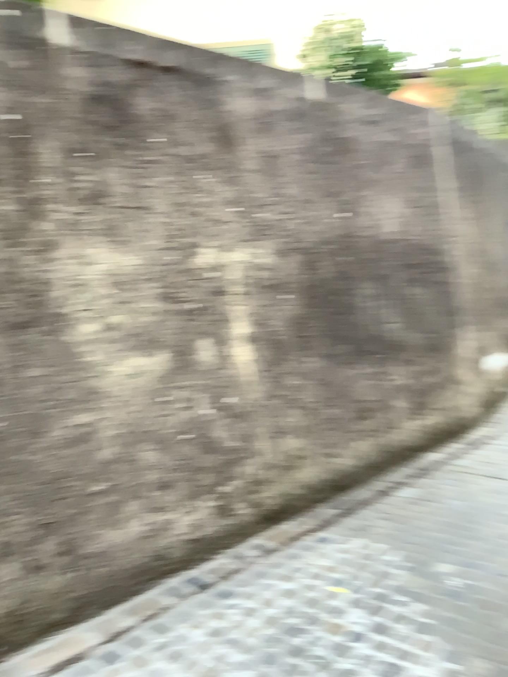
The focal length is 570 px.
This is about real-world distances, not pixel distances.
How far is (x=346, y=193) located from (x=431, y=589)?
8.40 feet

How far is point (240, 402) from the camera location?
310 cm

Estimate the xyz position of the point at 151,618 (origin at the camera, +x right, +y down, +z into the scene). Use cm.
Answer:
(-44, 119, 238)

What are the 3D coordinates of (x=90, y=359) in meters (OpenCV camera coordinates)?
(-0.71, 0.10, 2.45)

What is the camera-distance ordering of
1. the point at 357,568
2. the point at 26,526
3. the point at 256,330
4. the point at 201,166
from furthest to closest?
the point at 256,330
the point at 201,166
the point at 357,568
the point at 26,526

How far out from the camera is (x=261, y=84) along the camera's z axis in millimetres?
3314

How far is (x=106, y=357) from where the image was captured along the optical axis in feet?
8.24

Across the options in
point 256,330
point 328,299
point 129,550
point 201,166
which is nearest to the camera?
point 129,550

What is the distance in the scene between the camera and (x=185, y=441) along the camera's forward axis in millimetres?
2809

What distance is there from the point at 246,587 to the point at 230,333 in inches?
49.7

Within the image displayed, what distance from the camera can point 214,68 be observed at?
3.05 m

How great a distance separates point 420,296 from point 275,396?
1.97 m

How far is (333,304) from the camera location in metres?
3.77

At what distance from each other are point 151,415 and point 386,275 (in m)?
2.34

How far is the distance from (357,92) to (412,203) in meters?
1.01

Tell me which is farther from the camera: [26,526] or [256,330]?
[256,330]

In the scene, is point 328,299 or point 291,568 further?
point 328,299

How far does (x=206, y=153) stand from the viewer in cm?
302

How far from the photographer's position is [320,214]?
12.2 feet

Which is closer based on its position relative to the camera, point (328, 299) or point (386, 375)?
point (328, 299)

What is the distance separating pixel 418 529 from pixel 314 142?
2448mm

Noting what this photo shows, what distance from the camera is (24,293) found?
2.26 m

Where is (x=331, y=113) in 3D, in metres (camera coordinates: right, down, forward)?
(0.51, -1.50, 3.83)
